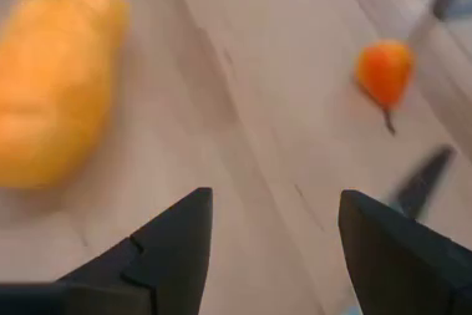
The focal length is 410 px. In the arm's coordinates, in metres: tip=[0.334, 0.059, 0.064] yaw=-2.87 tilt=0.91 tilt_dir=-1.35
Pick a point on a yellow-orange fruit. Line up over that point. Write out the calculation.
Yellow-orange fruit: at (37, 82)
Where the gripper would land: (257, 272)
Offset right in the image: about -0.091 m
Offset up in the image: about 0.058 m
Image right, in the arm's axes = (cos(yaw), sin(yaw)) = (cos(-2.87), sin(-2.87)) = (-0.963, -0.268)
Image up, in the arm's axes = (-sin(yaw), cos(yaw)) = (0.268, -0.963)
Move = offset right * image right + offset up * image up = -0.091 * (-0.963, -0.268) + 0.058 * (0.268, -0.963) = (0.103, -0.031) m
Goal = tip + move = (0.334, 0.059) + (0.103, -0.031) = (0.437, 0.028) m
Length of the move = sqrt(0.103^2 + (-0.031)^2) = 0.108 m
Already lined up (within 0.02 m)? 0.108 >= 0.02, so no
